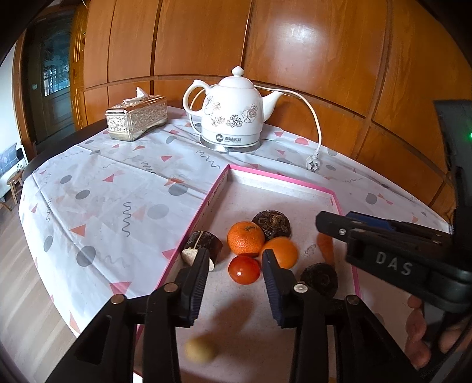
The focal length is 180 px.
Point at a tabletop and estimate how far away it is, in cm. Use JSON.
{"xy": [117, 188], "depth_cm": 26.3}
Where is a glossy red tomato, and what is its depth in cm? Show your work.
Location: (244, 269)
Endpoints: (244, 255), (244, 285)
Size in the image = 285 - 255 = 30 px
Actual size ≈ 2.8 cm
Distance = focal length * actual size / size in the image = 180 * 2.8 / 30 = 16.8 cm
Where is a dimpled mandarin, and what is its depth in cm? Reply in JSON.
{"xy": [245, 238], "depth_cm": 17.5}
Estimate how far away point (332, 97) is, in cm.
37.0
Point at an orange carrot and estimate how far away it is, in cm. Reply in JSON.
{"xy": [326, 249], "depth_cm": 21.1}
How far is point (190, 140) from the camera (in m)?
0.416
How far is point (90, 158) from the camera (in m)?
0.329
